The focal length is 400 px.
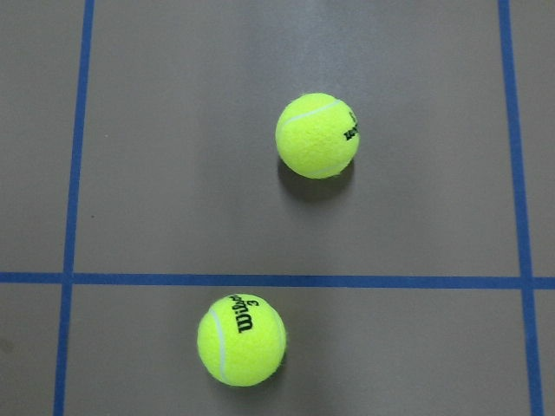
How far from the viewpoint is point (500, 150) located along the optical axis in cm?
34.9

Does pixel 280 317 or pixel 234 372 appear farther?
pixel 280 317

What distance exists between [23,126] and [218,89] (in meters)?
0.198

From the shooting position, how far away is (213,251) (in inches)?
14.27

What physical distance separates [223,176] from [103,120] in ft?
0.433

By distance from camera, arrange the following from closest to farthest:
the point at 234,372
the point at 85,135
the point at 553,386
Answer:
the point at 234,372, the point at 553,386, the point at 85,135

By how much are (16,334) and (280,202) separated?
0.273 meters

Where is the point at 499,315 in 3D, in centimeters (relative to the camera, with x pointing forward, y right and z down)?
(33.3, 18.5, 9.1)

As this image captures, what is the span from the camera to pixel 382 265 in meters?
0.347

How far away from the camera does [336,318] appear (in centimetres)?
34.5

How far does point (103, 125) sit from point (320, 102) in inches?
8.54

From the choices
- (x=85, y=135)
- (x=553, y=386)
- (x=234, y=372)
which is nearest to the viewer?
(x=234, y=372)

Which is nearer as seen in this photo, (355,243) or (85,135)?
(355,243)

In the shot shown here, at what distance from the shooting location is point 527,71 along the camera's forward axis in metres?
0.355

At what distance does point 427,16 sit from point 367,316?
0.279m

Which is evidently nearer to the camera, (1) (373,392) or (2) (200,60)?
(1) (373,392)

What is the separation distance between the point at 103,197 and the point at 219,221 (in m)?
0.115

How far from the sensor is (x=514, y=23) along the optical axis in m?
0.361

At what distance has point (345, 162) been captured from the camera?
1.051ft

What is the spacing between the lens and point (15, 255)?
1.244ft

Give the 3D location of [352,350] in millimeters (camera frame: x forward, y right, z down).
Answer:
(341, 64, 123)

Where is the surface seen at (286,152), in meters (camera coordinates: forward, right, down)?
(0.318, 0.007, -0.043)

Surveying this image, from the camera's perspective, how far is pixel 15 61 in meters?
0.406
